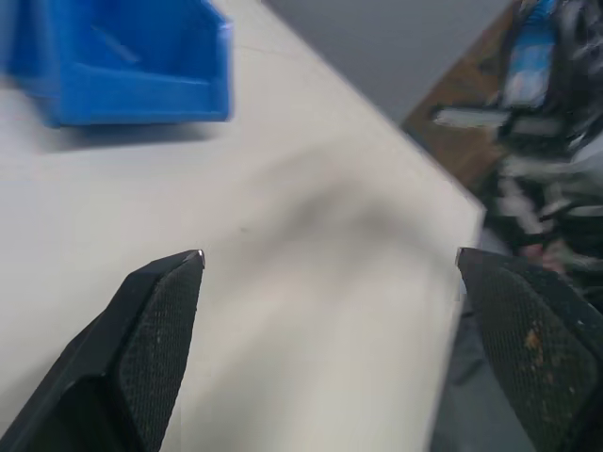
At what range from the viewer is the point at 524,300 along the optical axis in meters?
0.073

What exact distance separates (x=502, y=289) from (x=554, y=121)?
6.62 inches

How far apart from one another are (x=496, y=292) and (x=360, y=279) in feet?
0.625

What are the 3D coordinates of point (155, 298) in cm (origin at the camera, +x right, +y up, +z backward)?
(-2.8, -1.4, -7.1)

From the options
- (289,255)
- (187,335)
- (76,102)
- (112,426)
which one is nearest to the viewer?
(112,426)

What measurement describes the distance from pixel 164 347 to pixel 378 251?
0.844ft

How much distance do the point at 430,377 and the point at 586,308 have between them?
0.664 feet

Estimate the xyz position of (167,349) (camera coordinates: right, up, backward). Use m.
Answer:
(-0.027, -0.025, -0.075)

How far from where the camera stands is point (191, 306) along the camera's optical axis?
0.094 meters

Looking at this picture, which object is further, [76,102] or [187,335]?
[76,102]

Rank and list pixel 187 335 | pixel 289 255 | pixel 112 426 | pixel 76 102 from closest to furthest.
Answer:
pixel 112 426 → pixel 187 335 → pixel 76 102 → pixel 289 255

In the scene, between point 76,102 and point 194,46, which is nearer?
point 76,102

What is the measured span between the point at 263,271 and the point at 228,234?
3.0 centimetres

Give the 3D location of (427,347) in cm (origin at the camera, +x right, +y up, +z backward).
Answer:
(9.0, -8.6, -26.4)

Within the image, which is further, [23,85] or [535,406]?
[23,85]

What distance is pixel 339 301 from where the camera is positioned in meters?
0.241

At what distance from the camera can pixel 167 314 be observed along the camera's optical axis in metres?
0.076

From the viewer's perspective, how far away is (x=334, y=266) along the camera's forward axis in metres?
0.264

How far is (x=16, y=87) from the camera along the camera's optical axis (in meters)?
0.192

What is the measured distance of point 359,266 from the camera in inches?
11.10

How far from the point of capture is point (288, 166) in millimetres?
322

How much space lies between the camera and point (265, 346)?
0.184 meters

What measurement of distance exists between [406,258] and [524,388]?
269mm
